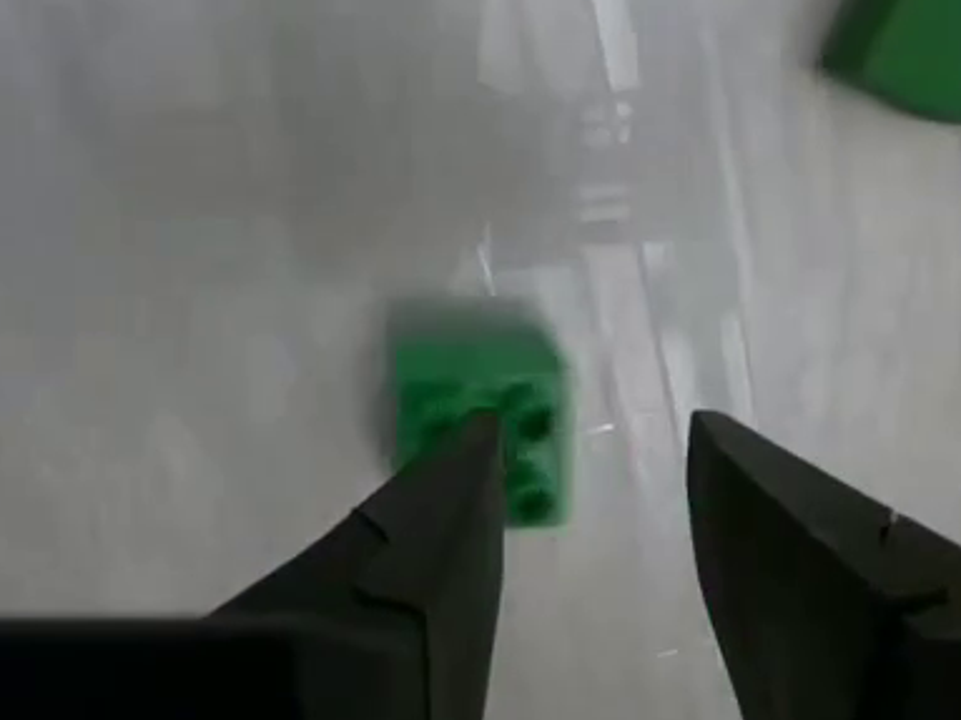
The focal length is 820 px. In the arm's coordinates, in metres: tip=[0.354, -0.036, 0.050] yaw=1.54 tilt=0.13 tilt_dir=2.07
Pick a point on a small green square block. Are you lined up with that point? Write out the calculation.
Small green square block: pixel (483, 362)
Spot straight below the gripper: (553, 349)
Gap right in the picture ≈ -0.013 m
Gap up in the picture ≈ -0.002 m
Picture right, in the arm's axes = (cos(yaw), sin(yaw)) = (cos(1.54), sin(1.54)) = (0.031, 1.000)
Picture up, in the arm's axes = (-sin(yaw), cos(yaw)) = (-1.000, 0.031)
Move = gap right * picture right + gap up * picture up = -0.013 * (0.031, 1.000) + (-0.002) * (-1.000, 0.031) = (0.002, -0.013) m
Target = tip + move = (0.354, -0.036) + (0.002, -0.013) = (0.356, -0.049) m
Distance to move = sqrt(0.002^2 + (-0.013)^2) = 0.013 m
Lined up (within 0.02 m)? 0.013 < 0.02, so yes
